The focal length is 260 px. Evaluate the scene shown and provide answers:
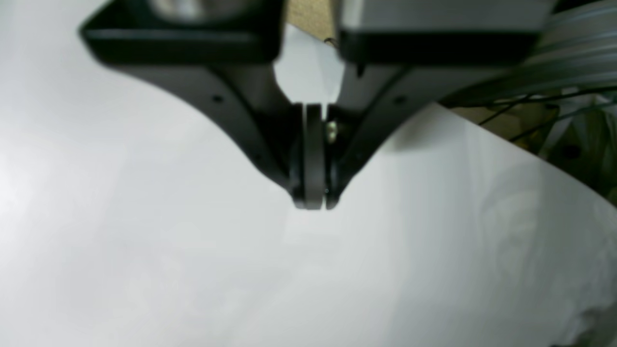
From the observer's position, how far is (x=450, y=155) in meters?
0.26

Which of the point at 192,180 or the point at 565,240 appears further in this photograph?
the point at 565,240

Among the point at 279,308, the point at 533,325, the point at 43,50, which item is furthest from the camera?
the point at 533,325

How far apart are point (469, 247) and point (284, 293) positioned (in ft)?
0.66

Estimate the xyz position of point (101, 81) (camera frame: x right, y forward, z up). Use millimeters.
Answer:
(-137, 174, 61)

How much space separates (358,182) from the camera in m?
0.23

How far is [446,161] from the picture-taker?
26.1cm

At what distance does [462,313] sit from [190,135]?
1.065ft

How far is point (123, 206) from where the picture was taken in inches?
7.26

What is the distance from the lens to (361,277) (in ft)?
0.80

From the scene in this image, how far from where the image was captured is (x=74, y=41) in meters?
0.17

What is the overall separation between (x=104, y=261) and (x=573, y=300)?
0.54 metres

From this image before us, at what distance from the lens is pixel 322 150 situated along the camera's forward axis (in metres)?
0.09

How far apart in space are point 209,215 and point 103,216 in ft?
0.22

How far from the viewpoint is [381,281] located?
252 mm

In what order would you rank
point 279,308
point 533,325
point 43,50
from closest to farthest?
1. point 43,50
2. point 279,308
3. point 533,325

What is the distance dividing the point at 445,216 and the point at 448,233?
0.02m

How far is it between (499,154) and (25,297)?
425 mm

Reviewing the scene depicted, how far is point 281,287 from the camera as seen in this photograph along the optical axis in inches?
8.78

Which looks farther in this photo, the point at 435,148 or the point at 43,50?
the point at 435,148

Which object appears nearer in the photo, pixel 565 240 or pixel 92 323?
pixel 92 323

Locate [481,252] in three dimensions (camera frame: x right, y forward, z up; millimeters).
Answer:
(189, 285, -86)

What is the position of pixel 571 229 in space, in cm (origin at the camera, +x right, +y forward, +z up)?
(33.2, 32.7, -7.0)
